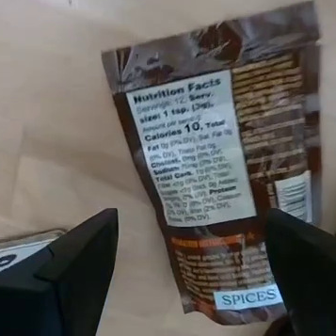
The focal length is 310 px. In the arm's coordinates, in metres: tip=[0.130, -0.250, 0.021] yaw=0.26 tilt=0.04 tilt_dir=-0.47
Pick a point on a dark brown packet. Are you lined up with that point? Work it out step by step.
Dark brown packet: pixel (222, 158)
Spot straight below the gripper: (184, 190)
Gap right in the image ~ 0.015 m
Gap up in the image ~ 0.014 m
Image right, in the arm's axes = (cos(yaw), sin(yaw)) = (cos(0.26), sin(0.26)) = (0.966, 0.257)
Image up, in the arm's axes = (-sin(yaw), cos(yaw)) = (-0.257, 0.966)
Move = gap right * image right + gap up * image up = 0.015 * (0.966, 0.257) + 0.014 * (-0.257, 0.966) = (0.011, 0.017) m
Goal = tip + move = (0.130, -0.250) + (0.011, 0.017) = (0.141, -0.233) m
Distance to move = sqrt(0.011**2 + 0.017**2) = 0.02025 m
Lined up (within 0.02 m)? 0.02025 >= 0.02, so no
